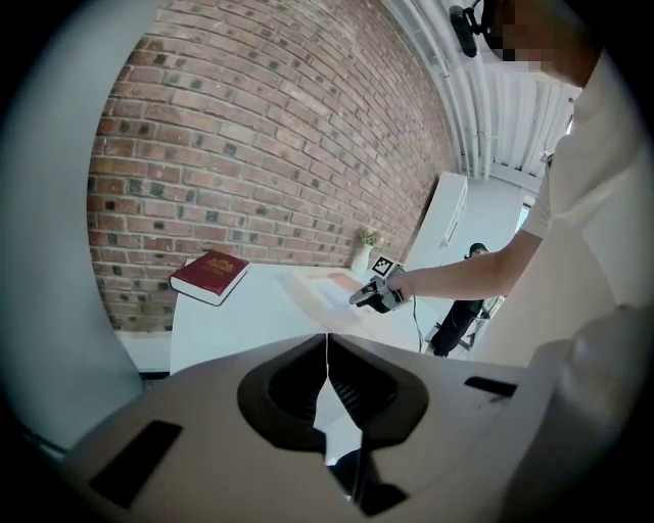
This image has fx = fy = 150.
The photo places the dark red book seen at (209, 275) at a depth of 392 millimeters.
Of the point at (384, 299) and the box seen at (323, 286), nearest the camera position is the point at (384, 299).
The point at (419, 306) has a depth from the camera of 884 millimeters.
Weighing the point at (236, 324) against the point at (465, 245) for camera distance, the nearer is the point at (236, 324).
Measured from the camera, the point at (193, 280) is 343 millimeters away.
